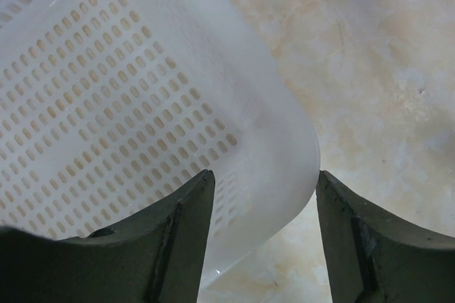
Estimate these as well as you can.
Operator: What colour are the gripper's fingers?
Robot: Black or very dark grey.
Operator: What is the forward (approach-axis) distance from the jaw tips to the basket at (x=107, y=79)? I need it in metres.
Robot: 0.115 m
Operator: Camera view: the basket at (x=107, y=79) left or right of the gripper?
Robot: Left
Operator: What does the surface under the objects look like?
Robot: It is a pale, mottled surface with beige and greyish patches, a bit like stone.
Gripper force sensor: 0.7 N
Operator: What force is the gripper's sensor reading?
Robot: The gripper force sensor reads 0.7 N.
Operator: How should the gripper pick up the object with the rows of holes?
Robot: Gently pinch it by the rim.
